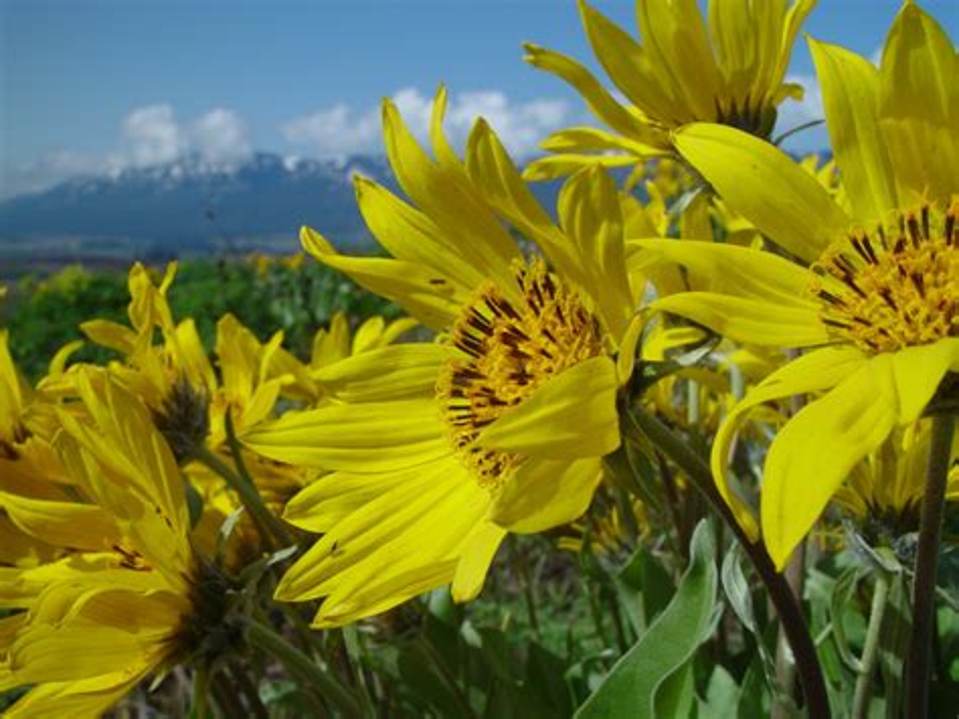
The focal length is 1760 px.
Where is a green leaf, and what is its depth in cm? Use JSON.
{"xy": [745, 604], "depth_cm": 34.8}
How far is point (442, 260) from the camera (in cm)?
39.4
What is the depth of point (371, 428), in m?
0.387
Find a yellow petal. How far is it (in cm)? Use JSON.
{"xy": [822, 454], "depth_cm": 28.9}
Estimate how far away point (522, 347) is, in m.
0.370
